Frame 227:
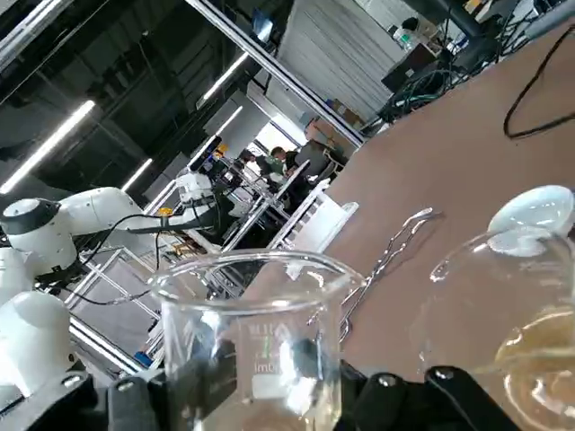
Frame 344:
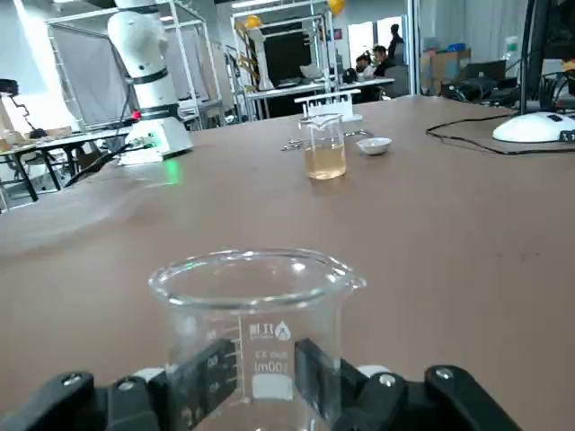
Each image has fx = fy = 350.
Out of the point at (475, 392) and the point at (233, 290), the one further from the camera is the point at (233, 290).
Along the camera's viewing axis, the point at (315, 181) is 0.600 metres out.
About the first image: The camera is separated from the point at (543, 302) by 0.238 metres.
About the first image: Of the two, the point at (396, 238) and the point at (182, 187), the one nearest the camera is the point at (396, 238).
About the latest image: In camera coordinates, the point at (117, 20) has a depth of 0.922 metres.
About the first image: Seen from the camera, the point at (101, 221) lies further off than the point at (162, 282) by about 0.559 metres.
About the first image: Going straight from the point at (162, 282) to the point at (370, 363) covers 0.304 metres.
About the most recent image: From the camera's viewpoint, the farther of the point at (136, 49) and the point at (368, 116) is the point at (368, 116).
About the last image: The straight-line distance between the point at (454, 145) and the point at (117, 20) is 0.905 metres.
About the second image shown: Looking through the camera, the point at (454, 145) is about 0.682 metres away.
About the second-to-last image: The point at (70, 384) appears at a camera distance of 0.096 metres.
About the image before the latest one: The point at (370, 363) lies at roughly 0.355 metres from the camera.
